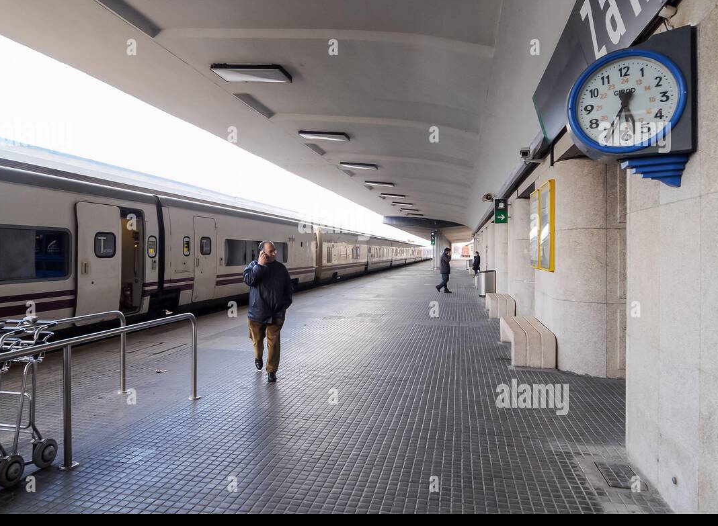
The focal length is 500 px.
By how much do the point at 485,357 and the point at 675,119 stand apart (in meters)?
5.66

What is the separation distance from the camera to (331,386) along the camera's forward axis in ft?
20.9

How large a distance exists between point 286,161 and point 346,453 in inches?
448

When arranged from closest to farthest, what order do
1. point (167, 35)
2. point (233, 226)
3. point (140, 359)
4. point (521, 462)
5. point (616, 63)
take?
point (616, 63) → point (521, 462) → point (167, 35) → point (140, 359) → point (233, 226)

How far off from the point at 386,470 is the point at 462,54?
4827 millimetres

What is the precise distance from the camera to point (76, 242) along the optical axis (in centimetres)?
812

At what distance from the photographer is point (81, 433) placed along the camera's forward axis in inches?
181

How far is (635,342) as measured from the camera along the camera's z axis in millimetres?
4088

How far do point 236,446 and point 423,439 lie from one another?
1.67 m

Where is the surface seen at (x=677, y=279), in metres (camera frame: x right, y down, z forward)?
(2.03, 0.10, 3.32)

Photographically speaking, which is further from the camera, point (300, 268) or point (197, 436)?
point (300, 268)

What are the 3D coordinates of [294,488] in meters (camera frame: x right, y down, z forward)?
(-0.47, 1.62, 3.62)

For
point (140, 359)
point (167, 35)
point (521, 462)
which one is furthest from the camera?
point (140, 359)

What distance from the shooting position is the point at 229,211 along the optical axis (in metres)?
13.6

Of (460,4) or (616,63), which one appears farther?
(460,4)

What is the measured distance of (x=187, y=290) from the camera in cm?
1165

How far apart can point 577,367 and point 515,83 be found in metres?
3.92

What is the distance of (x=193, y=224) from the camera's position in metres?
11.8

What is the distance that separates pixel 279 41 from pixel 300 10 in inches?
33.8

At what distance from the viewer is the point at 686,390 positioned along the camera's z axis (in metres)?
3.23

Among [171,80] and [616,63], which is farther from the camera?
[171,80]

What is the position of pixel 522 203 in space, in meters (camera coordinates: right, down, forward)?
(3.71, -1.36, 11.66)
